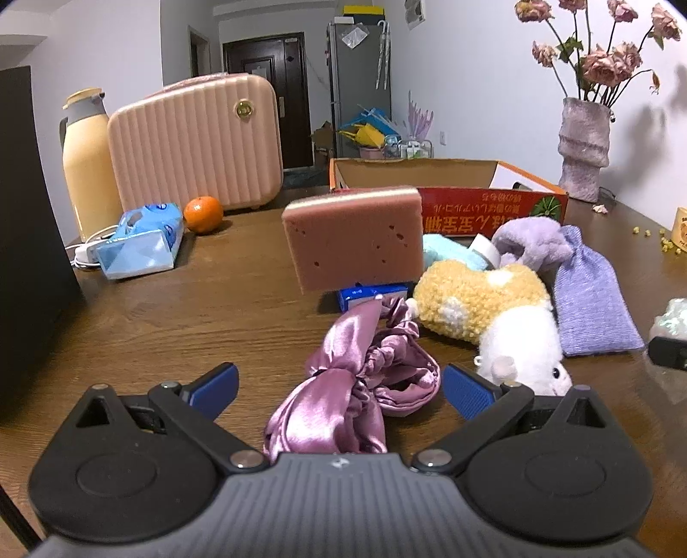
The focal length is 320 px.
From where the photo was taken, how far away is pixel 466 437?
6.7cm

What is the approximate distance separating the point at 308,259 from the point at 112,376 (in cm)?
19.3

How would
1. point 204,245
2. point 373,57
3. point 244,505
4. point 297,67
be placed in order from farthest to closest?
point 297,67
point 373,57
point 204,245
point 244,505

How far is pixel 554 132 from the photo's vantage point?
2.800 feet

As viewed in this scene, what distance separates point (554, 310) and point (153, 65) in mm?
2975

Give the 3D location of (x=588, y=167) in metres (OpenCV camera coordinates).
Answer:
(0.559, -0.272, 0.531)

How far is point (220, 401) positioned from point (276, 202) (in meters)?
0.497

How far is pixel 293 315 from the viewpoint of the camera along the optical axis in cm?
27.5

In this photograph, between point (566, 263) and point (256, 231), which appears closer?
point (566, 263)

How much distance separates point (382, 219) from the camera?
0.222m

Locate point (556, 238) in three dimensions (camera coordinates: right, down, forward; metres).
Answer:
(0.191, -0.044, 0.238)

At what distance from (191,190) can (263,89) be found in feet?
0.678

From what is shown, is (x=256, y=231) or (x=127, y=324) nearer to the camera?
(x=127, y=324)

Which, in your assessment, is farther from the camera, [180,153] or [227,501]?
[180,153]

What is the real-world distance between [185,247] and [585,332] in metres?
0.480

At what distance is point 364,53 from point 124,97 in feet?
7.196

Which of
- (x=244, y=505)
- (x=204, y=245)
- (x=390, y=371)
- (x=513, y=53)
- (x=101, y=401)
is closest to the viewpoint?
(x=244, y=505)

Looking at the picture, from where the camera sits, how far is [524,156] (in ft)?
3.514

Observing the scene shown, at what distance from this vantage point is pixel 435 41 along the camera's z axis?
1524 millimetres

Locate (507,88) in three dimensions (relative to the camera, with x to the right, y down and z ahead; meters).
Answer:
(0.706, -0.844, 1.040)

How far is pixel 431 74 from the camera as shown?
1.731 meters

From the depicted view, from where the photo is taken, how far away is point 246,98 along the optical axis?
0.424 meters

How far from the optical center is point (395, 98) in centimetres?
254.1
